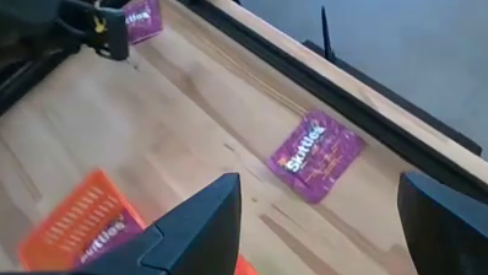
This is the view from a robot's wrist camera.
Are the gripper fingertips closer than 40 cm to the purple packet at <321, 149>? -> Yep
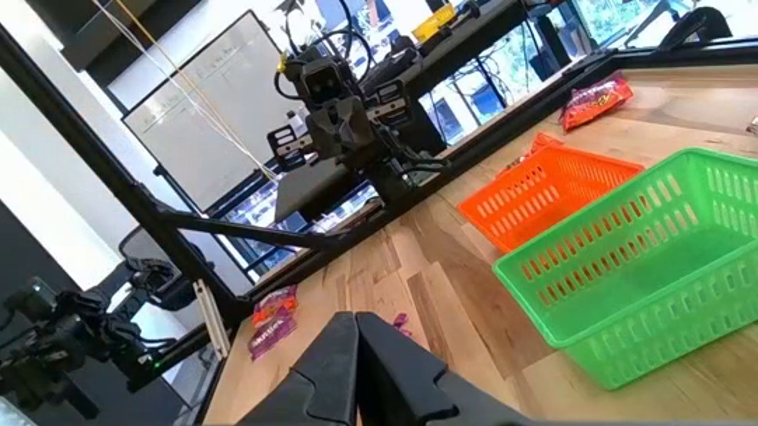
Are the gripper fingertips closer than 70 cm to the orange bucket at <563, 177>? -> Yep
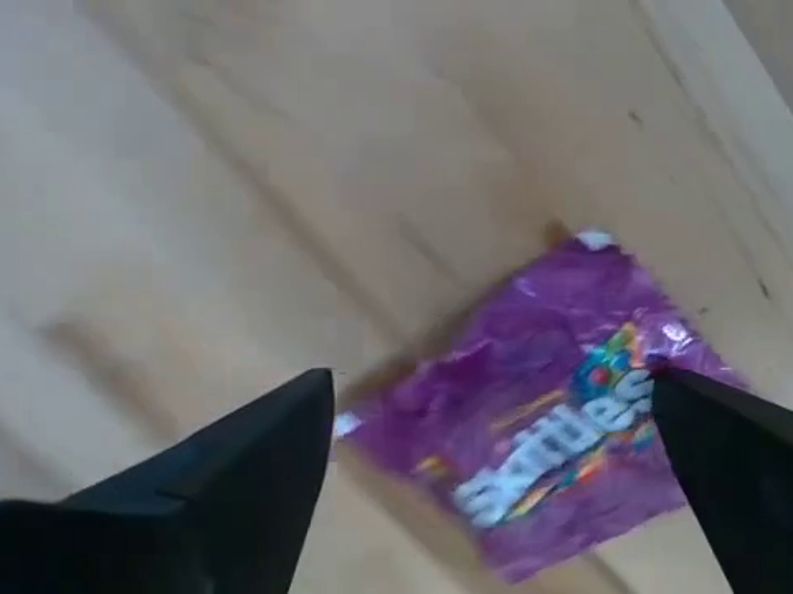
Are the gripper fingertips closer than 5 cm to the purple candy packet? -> Yep
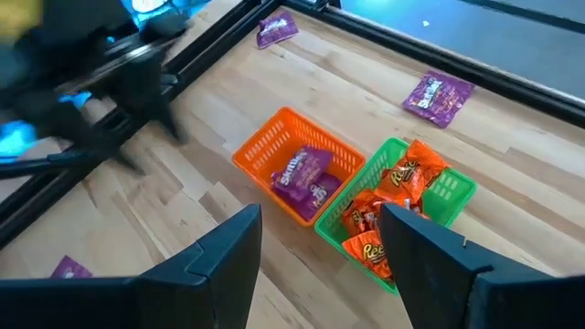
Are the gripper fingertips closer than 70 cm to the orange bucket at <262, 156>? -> Yep
